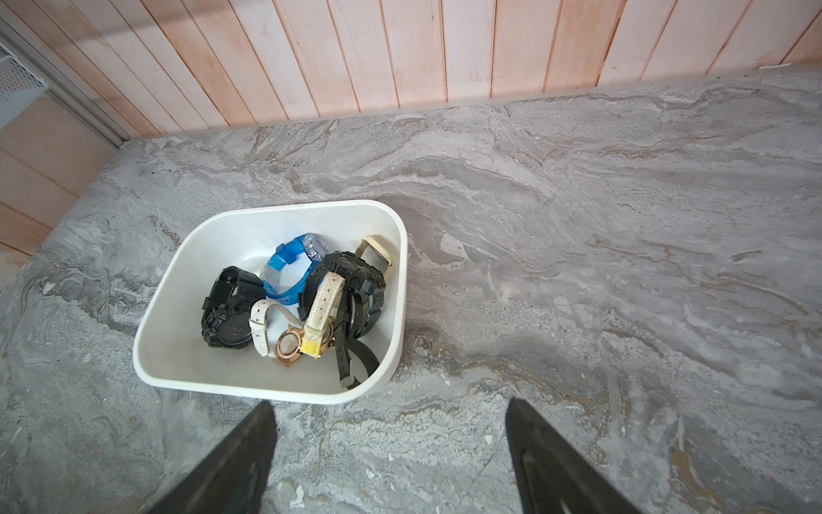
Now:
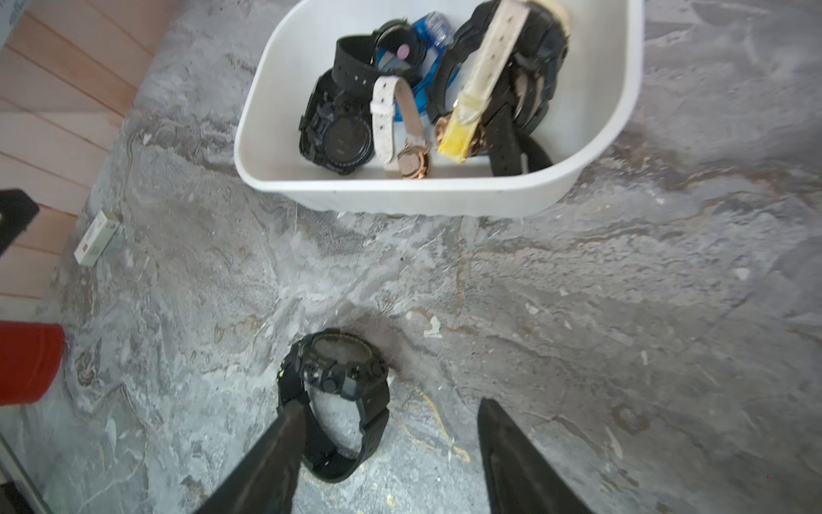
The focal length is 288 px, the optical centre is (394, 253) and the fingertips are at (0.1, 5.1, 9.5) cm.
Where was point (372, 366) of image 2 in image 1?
out of view
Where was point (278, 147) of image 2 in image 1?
[180, 327]
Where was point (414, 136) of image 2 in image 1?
[293, 322]
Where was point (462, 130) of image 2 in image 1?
[313, 342]
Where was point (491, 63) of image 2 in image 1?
[320, 311]
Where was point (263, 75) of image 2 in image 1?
[173, 270]
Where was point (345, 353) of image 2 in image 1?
out of view
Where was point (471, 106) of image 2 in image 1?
[313, 332]
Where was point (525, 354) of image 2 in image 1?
out of view
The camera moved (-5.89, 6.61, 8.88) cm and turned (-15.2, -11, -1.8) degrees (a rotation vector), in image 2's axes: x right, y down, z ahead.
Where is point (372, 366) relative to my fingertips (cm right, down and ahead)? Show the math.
In image 1: out of view, so can't triangulate
Depth by eye ≈ 16.8 cm
Right of the camera ≈ -1.3 cm
Down from the camera ≈ 6.2 cm
From the fingertips = (right, down, depth) - fingertips = (-1.3, 6.2, 16.8) - (0.1, 5.1, 9.5) = (-1.4, 1.1, 7.3) cm
Between the fingers? no
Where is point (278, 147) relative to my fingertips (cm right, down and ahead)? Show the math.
In image 1: (180, 327)
Lens distortion: small, but non-square pixels can throw off triangulation
Depth by eye ≈ 24.1 cm
Right of the camera ≈ -9.7 cm
Down from the camera ≈ -8.3 cm
From the fingertips = (right, down, depth) - fingertips = (-9.7, -8.3, 24.1) - (0.1, 5.1, 9.5) = (-9.8, -13.4, 14.6) cm
Between the fingers? no
